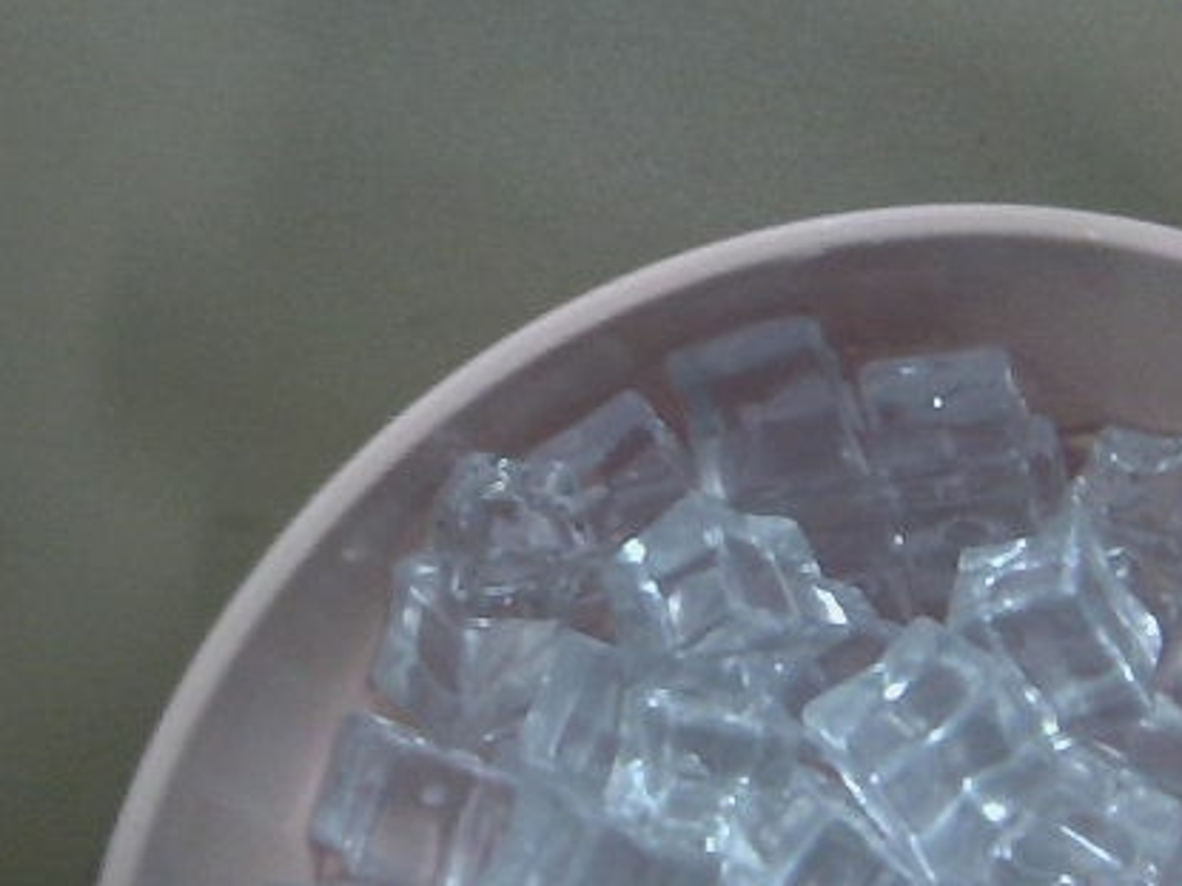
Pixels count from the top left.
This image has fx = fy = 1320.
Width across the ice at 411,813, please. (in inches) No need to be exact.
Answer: 1
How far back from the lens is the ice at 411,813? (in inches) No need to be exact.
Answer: 8
